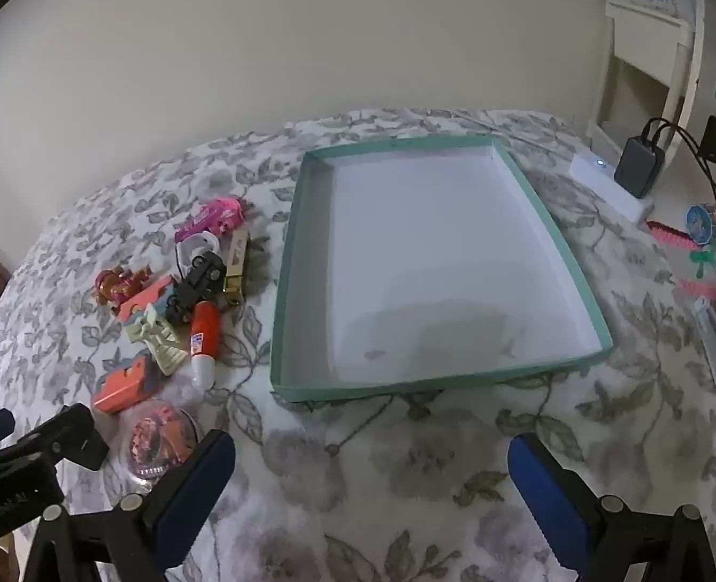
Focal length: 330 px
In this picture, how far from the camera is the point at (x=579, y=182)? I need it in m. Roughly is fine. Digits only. 0.33
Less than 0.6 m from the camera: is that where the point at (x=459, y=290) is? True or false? true
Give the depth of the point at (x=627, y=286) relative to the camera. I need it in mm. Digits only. 231
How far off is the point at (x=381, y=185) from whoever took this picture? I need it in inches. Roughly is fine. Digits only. 14
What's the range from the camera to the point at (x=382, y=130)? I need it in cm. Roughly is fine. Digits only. 44
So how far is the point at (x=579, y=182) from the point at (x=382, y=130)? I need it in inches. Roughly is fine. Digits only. 11
